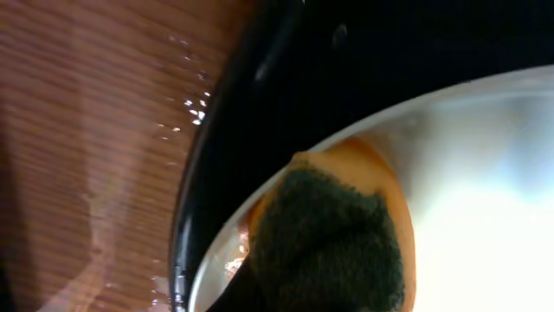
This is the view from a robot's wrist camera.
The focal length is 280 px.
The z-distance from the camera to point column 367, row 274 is 63 mm.
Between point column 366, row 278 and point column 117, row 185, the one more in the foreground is point column 366, row 278.
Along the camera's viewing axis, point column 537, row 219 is 90 mm out.
